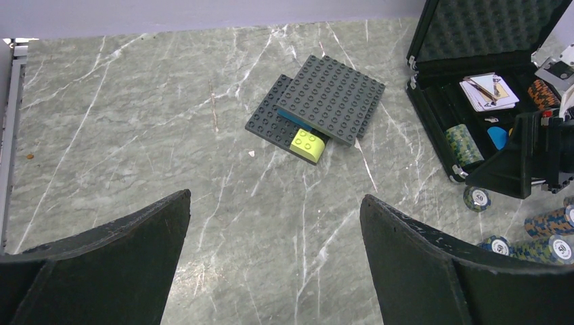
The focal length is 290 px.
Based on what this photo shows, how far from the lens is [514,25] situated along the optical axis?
0.539 metres

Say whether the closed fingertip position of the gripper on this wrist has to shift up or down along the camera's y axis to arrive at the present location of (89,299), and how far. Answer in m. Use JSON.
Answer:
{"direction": "down", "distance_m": 0.017}

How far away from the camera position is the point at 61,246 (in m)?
0.078

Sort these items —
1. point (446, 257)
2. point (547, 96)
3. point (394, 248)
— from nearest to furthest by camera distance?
point (446, 257) → point (394, 248) → point (547, 96)

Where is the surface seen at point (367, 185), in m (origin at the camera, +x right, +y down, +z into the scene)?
(0.129, 0.034, 0.465)

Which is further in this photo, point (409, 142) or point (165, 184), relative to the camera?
point (409, 142)

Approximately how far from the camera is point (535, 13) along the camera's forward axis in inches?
20.95

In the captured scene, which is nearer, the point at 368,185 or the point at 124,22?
the point at 368,185

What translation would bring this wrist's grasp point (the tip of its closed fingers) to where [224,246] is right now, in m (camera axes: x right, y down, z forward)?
(-0.078, 0.094, 0.248)

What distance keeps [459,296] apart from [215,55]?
1.774 feet

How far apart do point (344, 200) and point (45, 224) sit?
0.409 m

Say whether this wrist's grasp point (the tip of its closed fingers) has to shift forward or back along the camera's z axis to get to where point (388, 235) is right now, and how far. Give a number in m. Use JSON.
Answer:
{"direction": "back", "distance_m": 0.043}

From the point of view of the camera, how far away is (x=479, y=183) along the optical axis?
400 millimetres

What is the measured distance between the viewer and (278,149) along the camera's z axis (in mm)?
467

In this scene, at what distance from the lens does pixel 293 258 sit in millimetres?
403

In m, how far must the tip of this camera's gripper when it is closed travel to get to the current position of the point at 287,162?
0.312

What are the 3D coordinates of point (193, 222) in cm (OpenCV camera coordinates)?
(-12.9, 8.0, 40.4)

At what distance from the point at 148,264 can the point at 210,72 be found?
1.501ft

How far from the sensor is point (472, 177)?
0.408 m

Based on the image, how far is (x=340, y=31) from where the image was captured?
1.959 feet

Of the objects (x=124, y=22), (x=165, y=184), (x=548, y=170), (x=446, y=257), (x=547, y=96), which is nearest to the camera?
(x=446, y=257)

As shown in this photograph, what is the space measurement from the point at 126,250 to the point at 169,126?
15.71 inches

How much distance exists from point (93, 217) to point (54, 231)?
0.151 ft

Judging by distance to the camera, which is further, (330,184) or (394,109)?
(394,109)

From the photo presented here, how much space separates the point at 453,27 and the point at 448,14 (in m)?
0.033

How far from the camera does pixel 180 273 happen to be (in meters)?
0.375

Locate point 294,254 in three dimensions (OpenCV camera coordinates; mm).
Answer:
(11, 125, 406)
